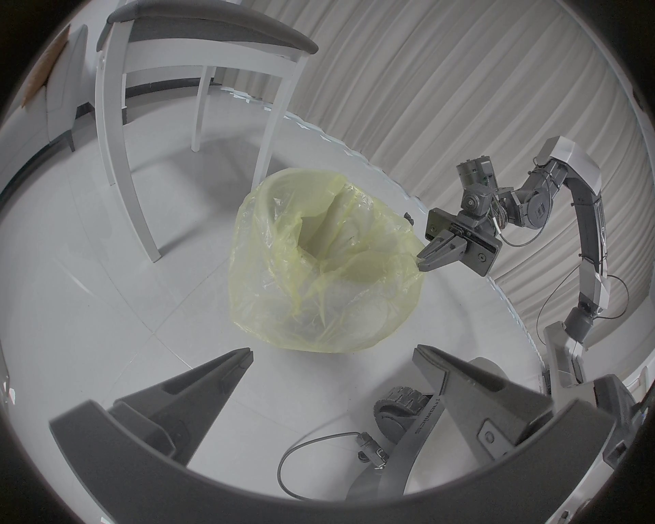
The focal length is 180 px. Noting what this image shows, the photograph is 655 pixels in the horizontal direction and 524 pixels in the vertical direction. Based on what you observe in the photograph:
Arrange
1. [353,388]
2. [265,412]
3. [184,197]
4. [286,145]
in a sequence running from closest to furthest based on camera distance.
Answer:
1. [265,412]
2. [353,388]
3. [184,197]
4. [286,145]

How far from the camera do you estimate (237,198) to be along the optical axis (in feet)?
1.61

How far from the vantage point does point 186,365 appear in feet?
0.76

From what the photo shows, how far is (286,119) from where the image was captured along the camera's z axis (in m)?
1.11

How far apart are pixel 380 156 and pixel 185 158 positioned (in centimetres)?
121.9

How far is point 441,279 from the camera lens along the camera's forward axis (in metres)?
0.78

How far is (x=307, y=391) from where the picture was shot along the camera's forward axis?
300mm

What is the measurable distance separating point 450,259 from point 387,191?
3.399ft

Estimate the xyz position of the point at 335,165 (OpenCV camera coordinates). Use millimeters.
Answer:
(46, -559, 938)

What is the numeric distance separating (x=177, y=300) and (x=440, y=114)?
156.2 centimetres

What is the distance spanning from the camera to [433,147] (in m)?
0.97

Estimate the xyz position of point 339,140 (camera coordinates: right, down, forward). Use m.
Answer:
(0.100, -0.954, 1.216)

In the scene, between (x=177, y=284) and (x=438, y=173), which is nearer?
(x=177, y=284)

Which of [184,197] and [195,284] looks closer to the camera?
[195,284]

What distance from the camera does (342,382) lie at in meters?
0.34

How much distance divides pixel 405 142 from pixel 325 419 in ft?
4.87

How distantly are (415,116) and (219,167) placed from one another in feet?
4.02

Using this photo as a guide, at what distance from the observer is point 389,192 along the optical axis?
1.08m

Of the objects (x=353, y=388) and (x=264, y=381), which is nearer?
(x=264, y=381)

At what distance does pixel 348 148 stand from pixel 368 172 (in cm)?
29.8

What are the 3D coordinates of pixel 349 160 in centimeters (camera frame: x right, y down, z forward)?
(14.9, -69.3, 109.5)

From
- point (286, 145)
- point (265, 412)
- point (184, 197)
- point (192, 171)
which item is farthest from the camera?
point (286, 145)

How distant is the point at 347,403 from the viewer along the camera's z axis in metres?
0.32
